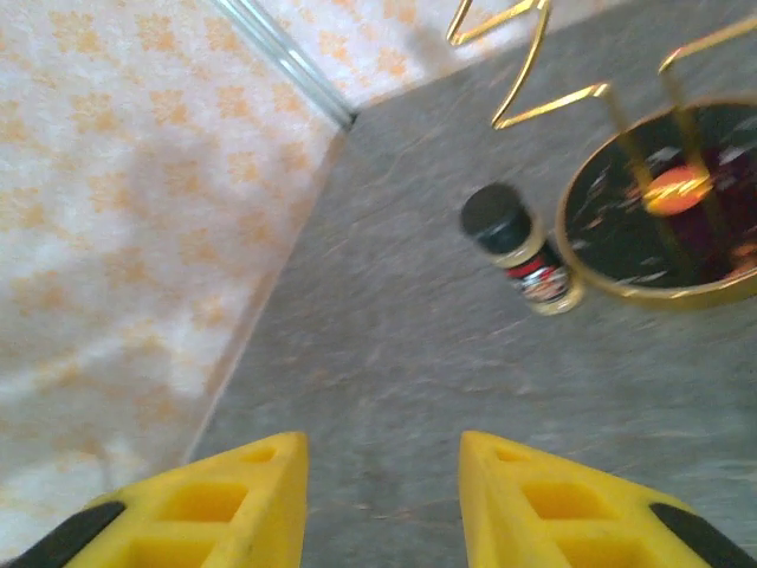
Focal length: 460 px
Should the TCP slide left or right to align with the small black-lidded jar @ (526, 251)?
right
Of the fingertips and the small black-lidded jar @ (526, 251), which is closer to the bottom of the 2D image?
the fingertips
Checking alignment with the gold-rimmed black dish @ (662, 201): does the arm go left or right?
right
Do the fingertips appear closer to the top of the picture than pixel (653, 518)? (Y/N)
Y
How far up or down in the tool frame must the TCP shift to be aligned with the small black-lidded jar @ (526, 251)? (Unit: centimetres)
down 3.6
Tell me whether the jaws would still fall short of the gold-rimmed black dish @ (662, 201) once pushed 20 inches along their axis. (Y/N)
N
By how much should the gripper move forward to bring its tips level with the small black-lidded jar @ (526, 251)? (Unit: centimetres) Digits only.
19.5
